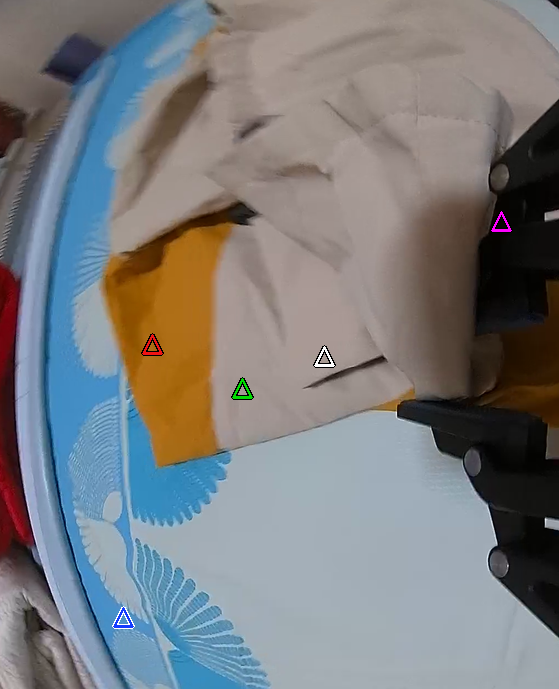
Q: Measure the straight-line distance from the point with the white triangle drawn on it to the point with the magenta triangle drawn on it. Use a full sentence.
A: Measured in 3D, the distance from the point with the white triangle drawn on it to the point with the magenta triangle drawn on it is 10.9 centimeters.
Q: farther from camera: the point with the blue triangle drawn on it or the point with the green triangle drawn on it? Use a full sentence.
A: Out of the point with the blue triangle drawn on it and the point with the green triangle drawn on it, the one further from the camera is the point with the blue triangle drawn on it.
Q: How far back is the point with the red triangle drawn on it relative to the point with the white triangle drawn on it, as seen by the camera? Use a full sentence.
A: The extra depth of the point with the red triangle drawn on it over the point with the white triangle drawn on it is 8.3 centimeters.
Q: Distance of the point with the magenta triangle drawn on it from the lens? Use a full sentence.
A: The point with the magenta triangle drawn on it has a depth from the camera of 6.5 centimeters.
